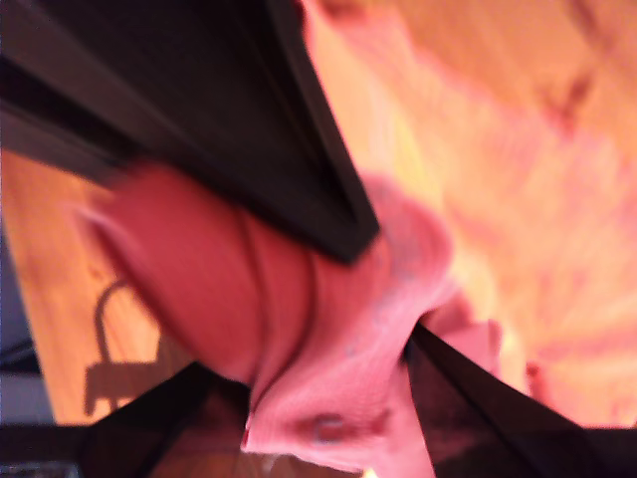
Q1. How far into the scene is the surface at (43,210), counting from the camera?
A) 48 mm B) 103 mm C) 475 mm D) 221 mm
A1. D) 221 mm

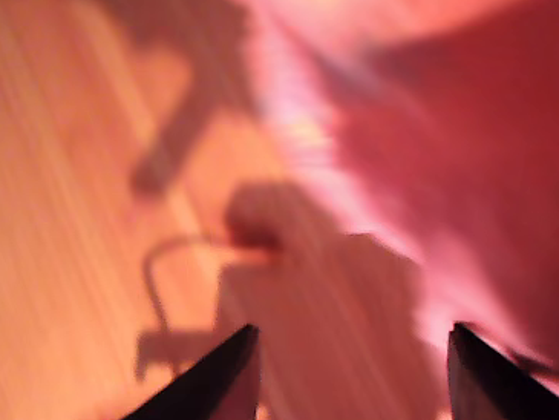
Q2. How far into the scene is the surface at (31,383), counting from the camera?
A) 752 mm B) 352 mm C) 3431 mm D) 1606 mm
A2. B) 352 mm

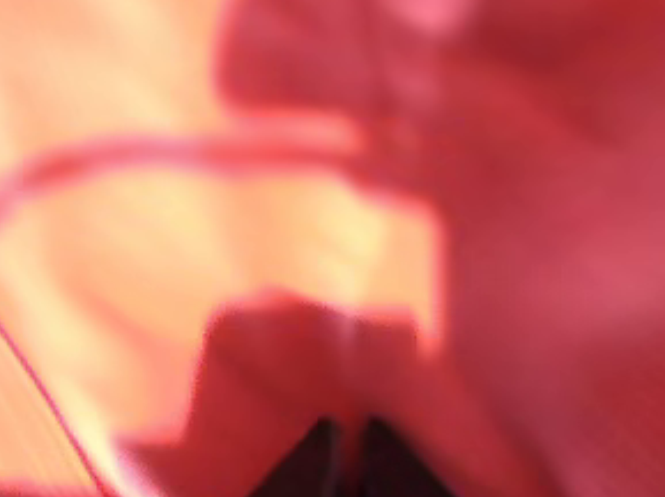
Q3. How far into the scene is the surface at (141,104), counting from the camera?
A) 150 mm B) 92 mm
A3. A) 150 mm

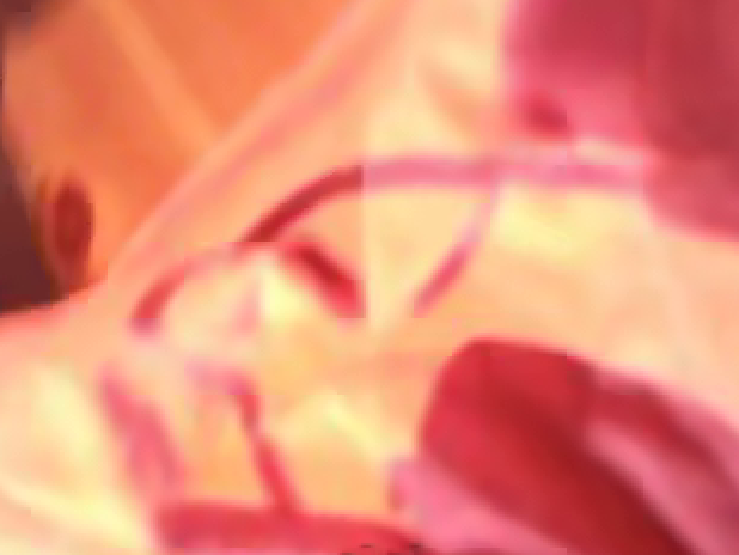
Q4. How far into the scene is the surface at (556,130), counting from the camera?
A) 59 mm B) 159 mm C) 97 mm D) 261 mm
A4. B) 159 mm

